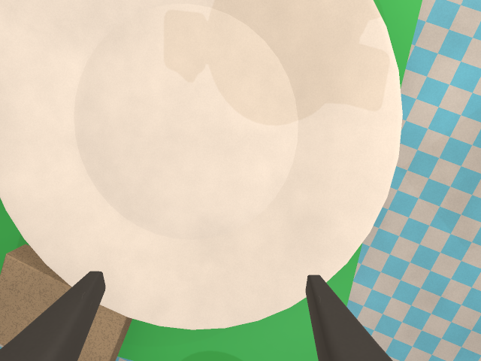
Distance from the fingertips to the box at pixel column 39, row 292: 20.1 cm.
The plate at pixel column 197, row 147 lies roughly 13.1 cm from the fingertips.
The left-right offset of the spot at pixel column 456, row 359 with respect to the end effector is 15.8 cm to the right.
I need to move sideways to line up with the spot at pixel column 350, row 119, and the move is 7.6 cm to the right.
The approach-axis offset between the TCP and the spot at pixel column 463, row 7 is 13.4 cm.
